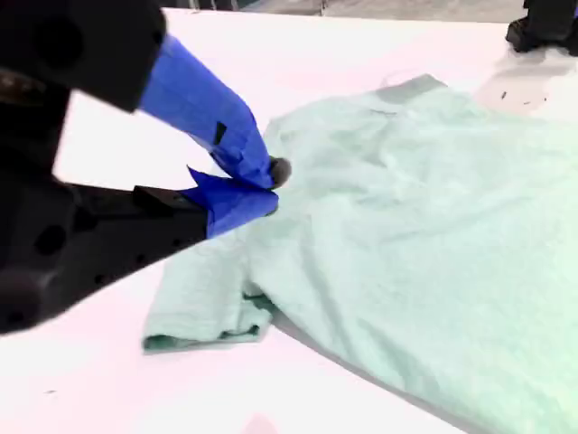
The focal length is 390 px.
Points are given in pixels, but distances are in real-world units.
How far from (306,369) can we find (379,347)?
3.0cm

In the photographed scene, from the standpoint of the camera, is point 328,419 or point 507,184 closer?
point 328,419

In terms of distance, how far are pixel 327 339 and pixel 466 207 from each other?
94 mm

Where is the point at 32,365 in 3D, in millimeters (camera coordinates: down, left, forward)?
(74, 119, 173)

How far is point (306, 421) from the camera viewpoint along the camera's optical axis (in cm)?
13.8

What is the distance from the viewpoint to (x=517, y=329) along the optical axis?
15.0 centimetres

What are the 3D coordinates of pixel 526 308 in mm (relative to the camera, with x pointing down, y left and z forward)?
(43, -85, 156)

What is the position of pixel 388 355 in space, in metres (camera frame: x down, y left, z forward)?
(0.060, -0.029, 0.146)

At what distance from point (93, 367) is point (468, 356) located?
0.151 meters

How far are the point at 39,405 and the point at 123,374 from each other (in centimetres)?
3.3

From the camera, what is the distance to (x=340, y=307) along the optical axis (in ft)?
0.518

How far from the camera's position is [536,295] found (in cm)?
15.9

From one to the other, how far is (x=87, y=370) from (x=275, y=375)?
8.1 centimetres

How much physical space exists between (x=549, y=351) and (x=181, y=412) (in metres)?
0.136

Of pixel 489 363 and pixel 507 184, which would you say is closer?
pixel 489 363

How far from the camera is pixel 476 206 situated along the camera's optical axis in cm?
18.5

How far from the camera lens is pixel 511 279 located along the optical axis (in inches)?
6.45

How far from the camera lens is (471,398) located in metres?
0.134

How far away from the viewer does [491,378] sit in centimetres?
13.9

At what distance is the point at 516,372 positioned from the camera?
0.457 ft
